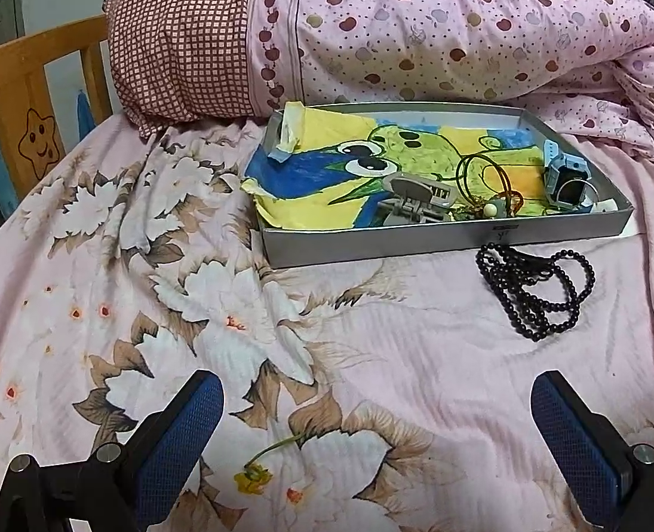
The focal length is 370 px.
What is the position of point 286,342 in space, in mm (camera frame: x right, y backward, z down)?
(-24, -211, 45)

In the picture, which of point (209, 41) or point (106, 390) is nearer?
point (106, 390)

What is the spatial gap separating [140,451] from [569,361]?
0.231 m

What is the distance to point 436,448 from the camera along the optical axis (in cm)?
15.3

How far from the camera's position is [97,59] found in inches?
19.21

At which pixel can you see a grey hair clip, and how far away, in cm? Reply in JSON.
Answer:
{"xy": [413, 200], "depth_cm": 27.5}

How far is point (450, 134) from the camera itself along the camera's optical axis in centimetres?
42.9

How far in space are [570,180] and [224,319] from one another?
1.056 ft

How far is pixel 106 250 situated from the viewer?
0.258 m

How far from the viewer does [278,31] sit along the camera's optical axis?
37.0cm

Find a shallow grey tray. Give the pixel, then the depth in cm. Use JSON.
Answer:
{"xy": [371, 245], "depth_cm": 26.1}

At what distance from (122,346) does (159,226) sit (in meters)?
0.132

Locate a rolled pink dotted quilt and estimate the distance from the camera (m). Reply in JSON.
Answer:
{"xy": [431, 22], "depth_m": 0.349}

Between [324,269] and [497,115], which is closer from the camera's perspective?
[324,269]

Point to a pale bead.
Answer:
(490, 211)

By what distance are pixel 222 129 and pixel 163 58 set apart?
13.6cm

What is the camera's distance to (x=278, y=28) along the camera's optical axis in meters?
0.368

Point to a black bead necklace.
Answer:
[536, 284]

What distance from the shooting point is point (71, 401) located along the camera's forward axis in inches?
7.03

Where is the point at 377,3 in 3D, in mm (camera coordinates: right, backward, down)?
(50, -358, -317)

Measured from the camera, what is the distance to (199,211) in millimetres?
321

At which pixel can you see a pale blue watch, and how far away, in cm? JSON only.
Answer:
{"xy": [565, 177], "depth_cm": 28.6}

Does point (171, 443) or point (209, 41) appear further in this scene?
point (209, 41)
